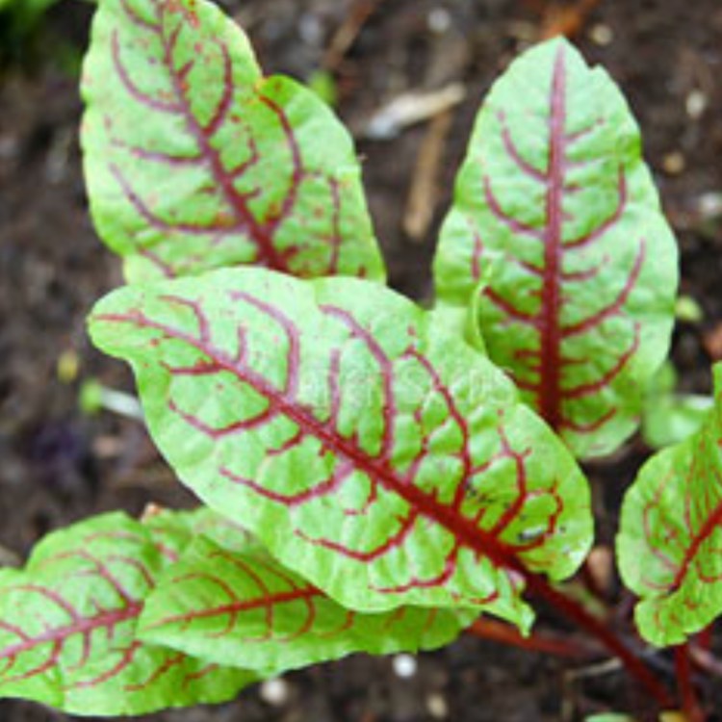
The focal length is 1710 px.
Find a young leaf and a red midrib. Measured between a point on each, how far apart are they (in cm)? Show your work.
Young leaf: at (352, 438), depth ≈ 25.3 cm
Red midrib: at (349, 452), depth ≈ 25.3 cm
Difference in the image plane ≈ 0.2 cm
Depth difference = 25.3 - 25.3 = 0.0 cm
Total distance = sqrt(difference in the image plane^2 + depth difference^2) = sqrt(0.2^2 + 0.0^2) = 0.2 cm
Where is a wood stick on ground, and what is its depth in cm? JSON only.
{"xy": [426, 178], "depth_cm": 39.4}
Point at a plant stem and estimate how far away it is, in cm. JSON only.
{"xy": [601, 635], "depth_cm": 30.1}
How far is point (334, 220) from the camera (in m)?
0.289
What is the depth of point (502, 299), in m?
0.290
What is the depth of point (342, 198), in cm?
28.7
